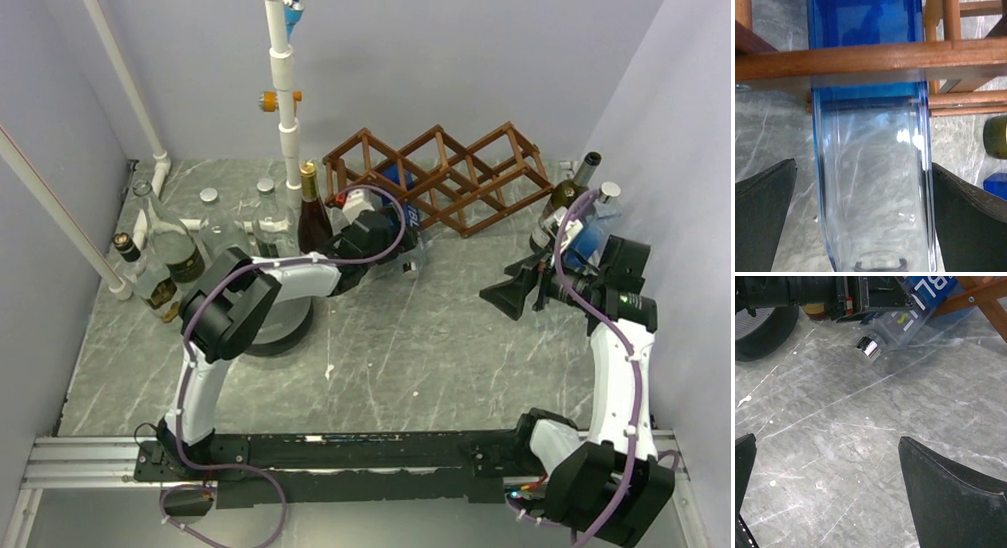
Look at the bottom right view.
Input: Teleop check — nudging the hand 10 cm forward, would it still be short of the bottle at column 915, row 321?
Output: Yes
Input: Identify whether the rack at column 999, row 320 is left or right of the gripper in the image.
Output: right
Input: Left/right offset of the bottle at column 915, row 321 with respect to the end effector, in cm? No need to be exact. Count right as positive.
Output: 11
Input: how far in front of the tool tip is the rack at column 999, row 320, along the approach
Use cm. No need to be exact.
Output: 21
